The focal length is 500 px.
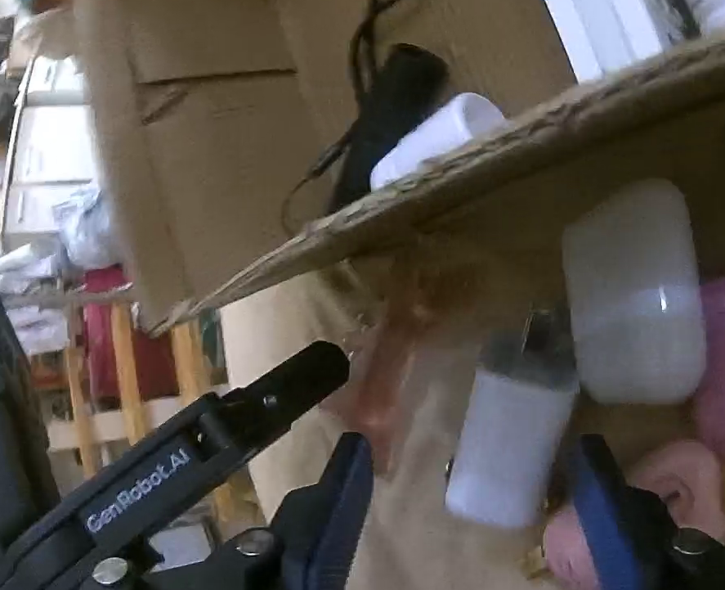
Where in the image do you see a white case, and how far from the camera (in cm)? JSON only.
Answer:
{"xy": [634, 291], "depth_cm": 10.0}

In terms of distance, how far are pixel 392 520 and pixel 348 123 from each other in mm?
169

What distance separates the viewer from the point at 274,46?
0.217 metres

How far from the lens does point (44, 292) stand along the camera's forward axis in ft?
4.120

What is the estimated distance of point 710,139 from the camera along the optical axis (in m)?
0.097

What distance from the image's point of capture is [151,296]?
0.549 ft

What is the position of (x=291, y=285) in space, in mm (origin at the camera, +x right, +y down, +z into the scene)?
(-37, -5, 259)

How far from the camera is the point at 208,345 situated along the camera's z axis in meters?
1.652

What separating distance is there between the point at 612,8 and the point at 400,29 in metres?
0.107

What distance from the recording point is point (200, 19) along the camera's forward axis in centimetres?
19.8

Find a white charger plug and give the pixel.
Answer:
(513, 439)

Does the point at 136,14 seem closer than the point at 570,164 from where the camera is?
No

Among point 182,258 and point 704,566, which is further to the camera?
point 182,258

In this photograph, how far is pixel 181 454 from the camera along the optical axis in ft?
0.472

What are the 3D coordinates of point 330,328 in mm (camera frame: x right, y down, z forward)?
(-15, 15, 230)

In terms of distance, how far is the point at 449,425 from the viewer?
173 millimetres

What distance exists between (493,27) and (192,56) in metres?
0.128

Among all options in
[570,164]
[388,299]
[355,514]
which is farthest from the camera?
[388,299]

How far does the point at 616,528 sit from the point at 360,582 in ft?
0.638
